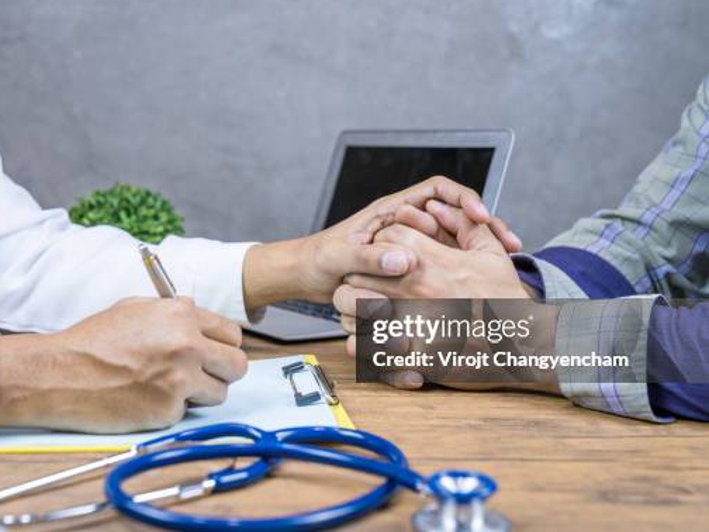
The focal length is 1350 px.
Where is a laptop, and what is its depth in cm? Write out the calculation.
Position in the image: (383, 178)
Opposite edges: (248, 330), (507, 130)
Size in pixels = √((507 - 248)² + (330 - 130)²) = 327 px
Real size ≈ 37.2 cm
Distance = focal length × real size / size in pixels = 1350 × 37.2 / 327 = 153.6 cm
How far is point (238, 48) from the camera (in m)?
2.016
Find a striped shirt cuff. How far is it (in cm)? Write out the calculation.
Position in the image: (608, 342)
Opposite edges: (597, 300), (621, 415)
Size in pixels = √((621 - 597)² + (415 - 300)²) = 117 px
Real size ≈ 8.9 cm
Distance = focal length × real size / size in pixels = 1350 × 8.9 / 117 = 102.7 cm
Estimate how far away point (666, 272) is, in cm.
133.4
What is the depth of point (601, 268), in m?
1.295
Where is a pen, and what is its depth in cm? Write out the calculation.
Position in the image: (156, 273)
Opposite edges: (139, 244), (172, 297)
Size in pixels = √((172 - 139)² + (297 - 244)²) = 62 px
Real size ≈ 4.7 cm
Distance = focal length × real size / size in pixels = 1350 × 4.7 / 62 = 102.3 cm
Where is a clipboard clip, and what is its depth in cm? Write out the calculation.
Position in the image: (318, 379)
Opposite edges: (283, 366), (338, 403)
Size in pixels = √((338 - 283)² + (403 - 366)²) = 66 px
Real size ≈ 5.0 cm
Distance = focal length × real size / size in pixels = 1350 × 5.0 / 66 = 102.3 cm
